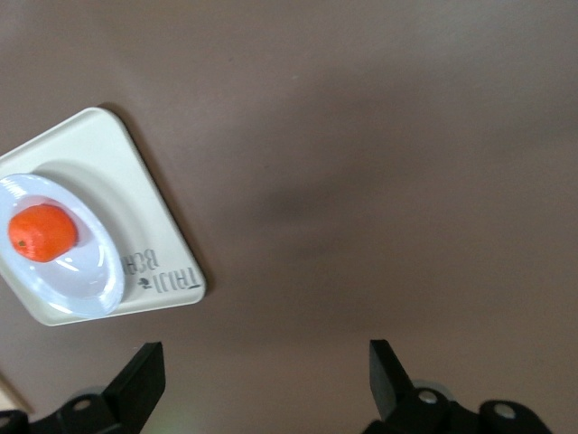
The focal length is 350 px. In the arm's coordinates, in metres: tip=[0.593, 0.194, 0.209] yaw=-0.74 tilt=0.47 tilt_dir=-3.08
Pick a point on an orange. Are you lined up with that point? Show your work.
Orange: at (42, 232)
Spot straight below the gripper: (348, 191)
Gap right in the image: about -0.370 m
Gap up in the image: about -0.079 m
Image right, in the arm's axes = (cos(yaw), sin(yaw)) = (cos(-0.74), sin(-0.74)) = (0.738, -0.674)
Image up, in the arm's axes = (-sin(yaw), cos(yaw)) = (0.674, 0.738)
Move = gap right * image right + gap up * image up = -0.370 * (0.738, -0.674) + (-0.079) * (0.674, 0.738) = (-0.326, 0.191) m
Target = tip + move = (0.593, 0.194) + (-0.326, 0.191) = (0.267, 0.385) m
Distance to move = sqrt((-0.326)^2 + 0.191^2) = 0.378 m
Lined up (within 0.02 m)? 0.378 >= 0.02, so no
